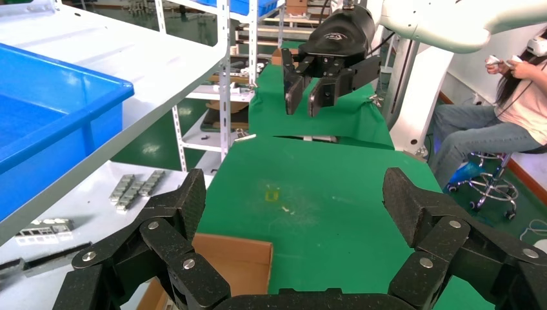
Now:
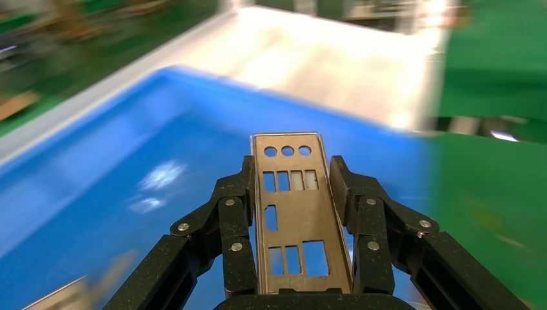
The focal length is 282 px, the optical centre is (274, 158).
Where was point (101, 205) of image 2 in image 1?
out of view
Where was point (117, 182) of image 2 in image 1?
out of view
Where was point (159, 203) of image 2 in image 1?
out of view
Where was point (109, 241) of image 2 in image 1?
out of view
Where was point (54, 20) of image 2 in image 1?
out of view
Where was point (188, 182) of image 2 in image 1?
out of view
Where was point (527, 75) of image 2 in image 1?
[359, 98]
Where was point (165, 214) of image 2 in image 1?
out of view
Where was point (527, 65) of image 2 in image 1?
[359, 91]
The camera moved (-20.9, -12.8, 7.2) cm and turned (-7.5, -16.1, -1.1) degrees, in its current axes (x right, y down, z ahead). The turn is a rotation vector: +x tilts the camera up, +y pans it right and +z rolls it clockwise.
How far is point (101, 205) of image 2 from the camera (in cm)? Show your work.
In image 1: out of view, so can't triangulate
Depth ≈ 33.7 cm
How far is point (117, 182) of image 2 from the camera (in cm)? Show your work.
In image 1: out of view, so can't triangulate
Depth ≈ 35.9 cm
